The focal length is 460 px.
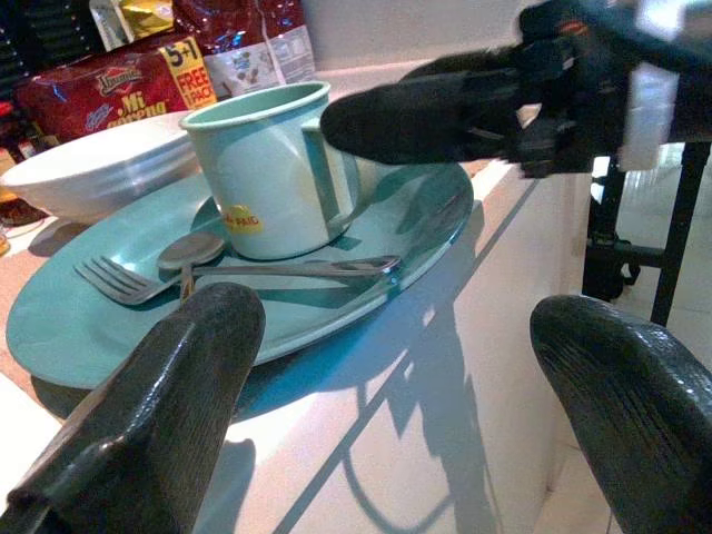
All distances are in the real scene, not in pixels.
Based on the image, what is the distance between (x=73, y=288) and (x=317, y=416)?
156mm

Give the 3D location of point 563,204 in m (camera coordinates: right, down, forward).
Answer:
(0.237, -0.075, 0.529)

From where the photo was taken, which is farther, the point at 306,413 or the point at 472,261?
the point at 472,261

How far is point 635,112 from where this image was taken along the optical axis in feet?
0.467

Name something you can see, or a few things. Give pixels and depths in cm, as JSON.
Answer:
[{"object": "fork", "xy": [135, 292], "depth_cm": 24.5}]

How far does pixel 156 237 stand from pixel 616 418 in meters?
0.277

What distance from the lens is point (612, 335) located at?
7.6cm

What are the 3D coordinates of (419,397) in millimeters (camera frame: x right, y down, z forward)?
(38, 82, 291)

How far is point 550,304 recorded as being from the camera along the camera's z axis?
0.321ft

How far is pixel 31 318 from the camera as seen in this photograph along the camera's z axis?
205mm

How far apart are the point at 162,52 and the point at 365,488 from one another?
1.518 ft

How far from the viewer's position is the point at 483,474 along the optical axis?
45.7 cm

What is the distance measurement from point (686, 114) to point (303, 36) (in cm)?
55.1

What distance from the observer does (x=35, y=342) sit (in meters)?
0.188

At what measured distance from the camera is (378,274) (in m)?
0.188

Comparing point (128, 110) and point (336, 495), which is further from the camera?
point (128, 110)

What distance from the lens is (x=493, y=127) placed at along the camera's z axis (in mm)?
153
